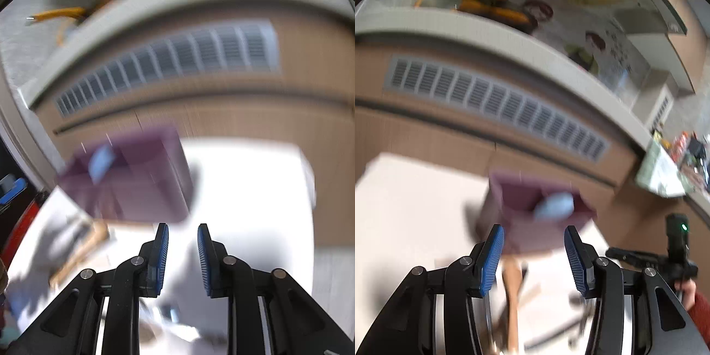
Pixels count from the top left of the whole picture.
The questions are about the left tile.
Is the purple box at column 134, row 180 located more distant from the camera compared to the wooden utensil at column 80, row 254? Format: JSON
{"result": false}
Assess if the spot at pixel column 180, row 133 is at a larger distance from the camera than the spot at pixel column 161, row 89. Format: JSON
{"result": true}
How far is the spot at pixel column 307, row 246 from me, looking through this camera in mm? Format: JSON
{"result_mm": 139}
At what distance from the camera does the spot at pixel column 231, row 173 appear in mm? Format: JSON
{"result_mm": 255}
